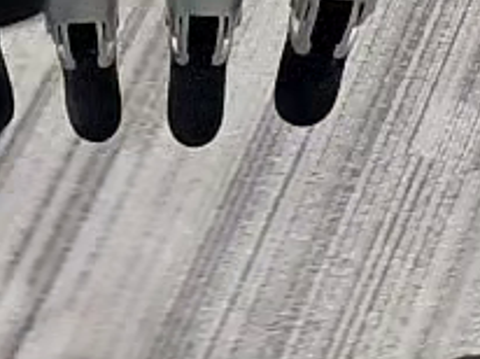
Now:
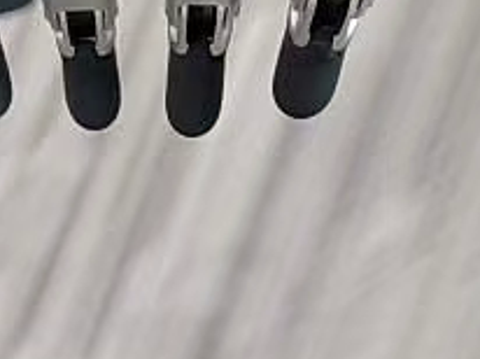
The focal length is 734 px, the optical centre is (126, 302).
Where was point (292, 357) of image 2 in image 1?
[257, 255]
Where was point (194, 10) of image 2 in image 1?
on the gripper
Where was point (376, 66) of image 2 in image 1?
out of view
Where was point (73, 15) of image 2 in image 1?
on the gripper
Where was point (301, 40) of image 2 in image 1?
on the gripper
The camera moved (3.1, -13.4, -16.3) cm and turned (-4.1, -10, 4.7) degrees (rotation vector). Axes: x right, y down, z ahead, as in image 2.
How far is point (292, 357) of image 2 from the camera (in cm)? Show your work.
Match in image 1: (257, 255)
Lens distortion: small
Corrected for the turn = (257, 255) rotated by (4.1, 10, -4.7) degrees = (390, 182)
Parallax in y = 182 - 357 = -175 px
Pixels from centre = 182 - 302 = -120 px
Depth = (focal length * move down - pixels from centre * move ahead) / parallax = (734 * (-13.4) - (-120) * (-16.3)) / (-175) = (-9835.6 - 1956) / (-175) = -11791.6 / (-175) = 67.4 cm
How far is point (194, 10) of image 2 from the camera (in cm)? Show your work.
Match in image 1: it moves with the camera, so can't triangulate
Depth by eye ~ 15.1 cm
